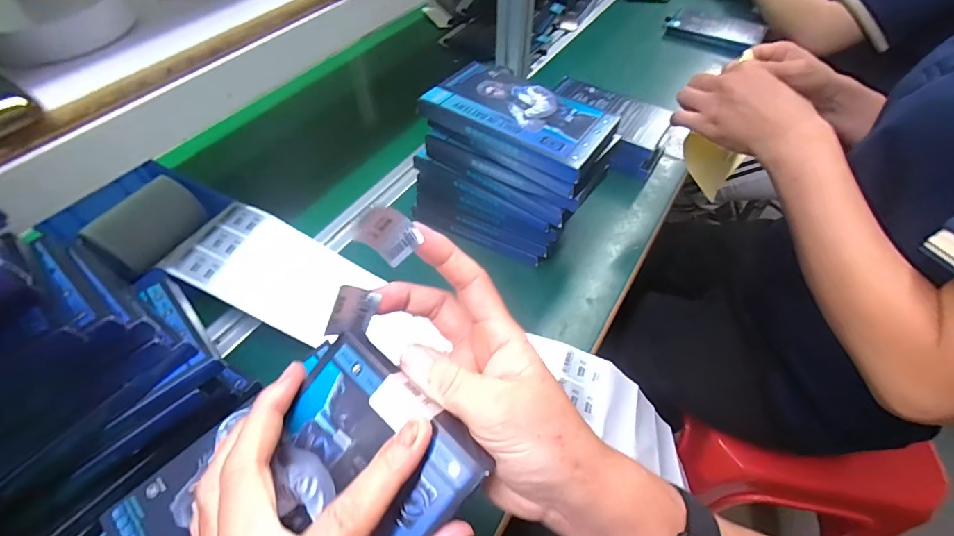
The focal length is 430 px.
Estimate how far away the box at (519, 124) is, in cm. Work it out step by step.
Endpoints: (435, 86), (600, 153)
True size ≈ 16.4 cm
Apparent size = √((600 - 435)² + (153 - 86)²) = 178 px
Depth = focal length × true size / apparent size = 430 × 16.4 / 178 = 39.6 cm
